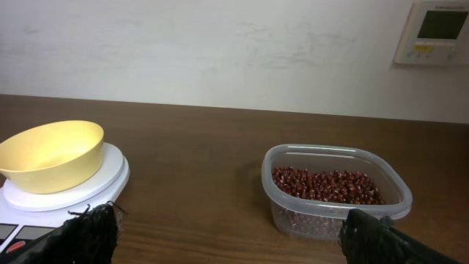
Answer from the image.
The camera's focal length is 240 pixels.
### Which vertical edge of the frame is not the closest one to the bowl at 308,218, left or right?
Left

### Would cropping away the left half of this picture keep the bowl at 308,218 in view?
Yes

